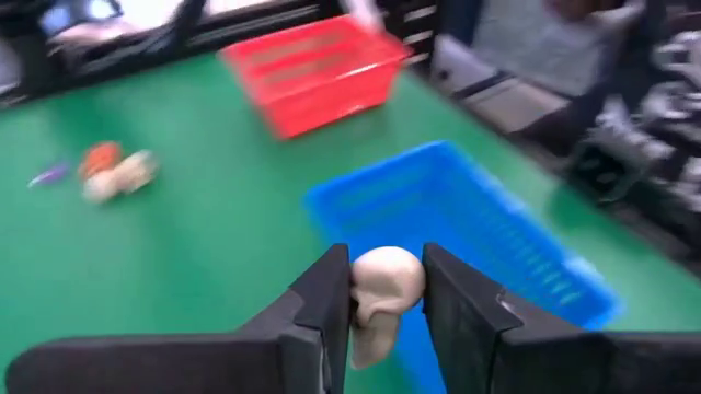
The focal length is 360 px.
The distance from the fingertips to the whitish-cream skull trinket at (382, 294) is 2 centimetres.
